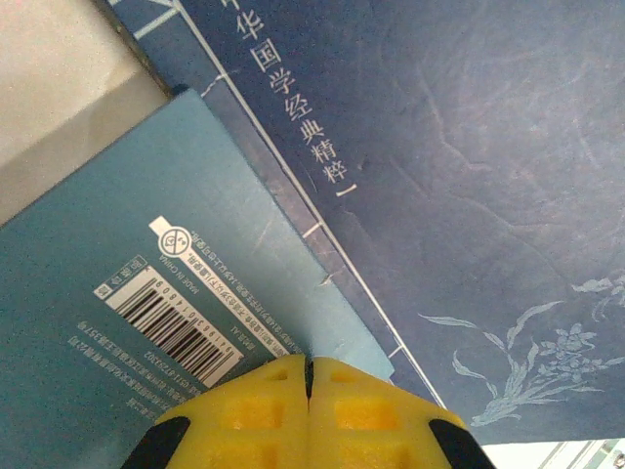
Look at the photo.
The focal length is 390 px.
Prompt: Which way, and how far, should the hand shift sideways to be centered on the teal book @ (145, 293) (cm)? No need to be exact. Answer in JSON. Positive means left.
Response: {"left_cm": 3}

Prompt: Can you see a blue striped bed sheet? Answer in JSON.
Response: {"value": false}

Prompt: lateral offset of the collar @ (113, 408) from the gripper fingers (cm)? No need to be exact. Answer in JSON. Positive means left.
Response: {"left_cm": null}

